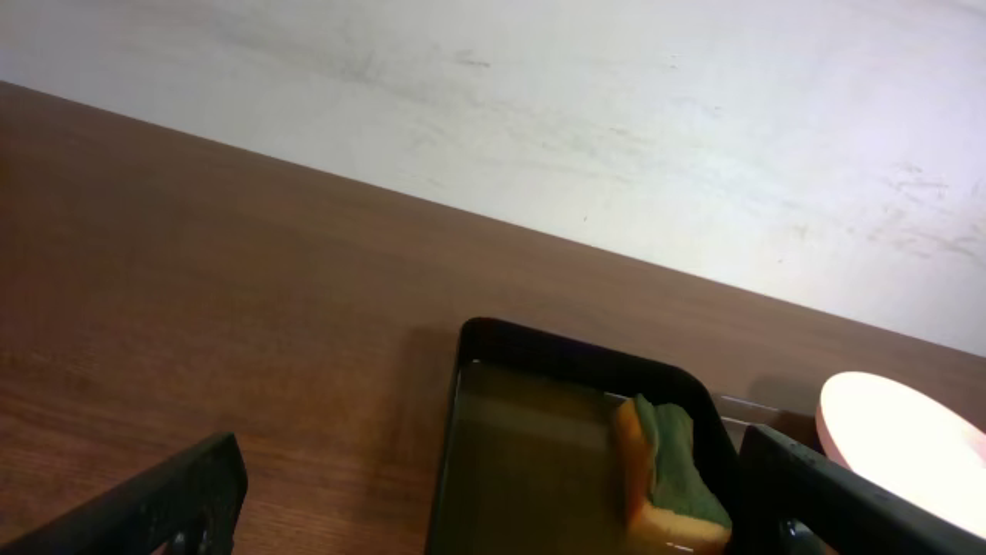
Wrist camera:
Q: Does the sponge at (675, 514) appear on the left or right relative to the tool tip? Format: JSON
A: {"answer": "right"}
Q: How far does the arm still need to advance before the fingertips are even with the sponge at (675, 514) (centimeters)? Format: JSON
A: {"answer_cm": 12.5}
